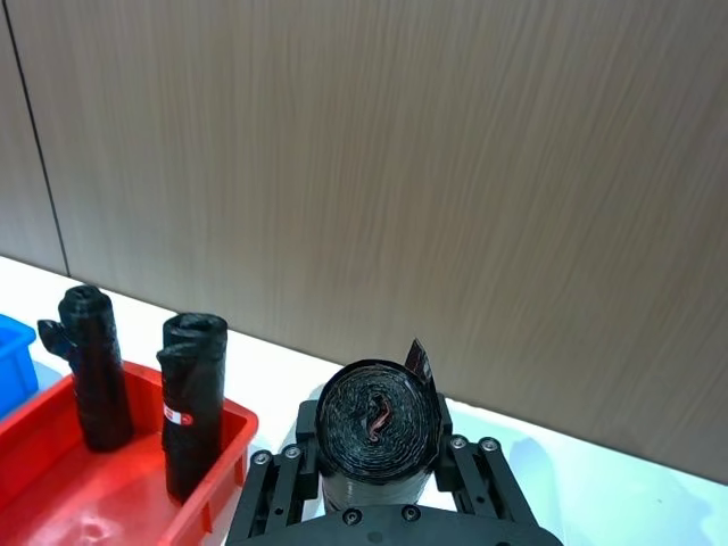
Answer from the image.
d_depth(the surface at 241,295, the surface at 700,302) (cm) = 16.3
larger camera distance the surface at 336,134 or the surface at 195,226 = surface at 195,226
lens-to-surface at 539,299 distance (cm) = 44.8
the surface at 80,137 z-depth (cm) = 52.6
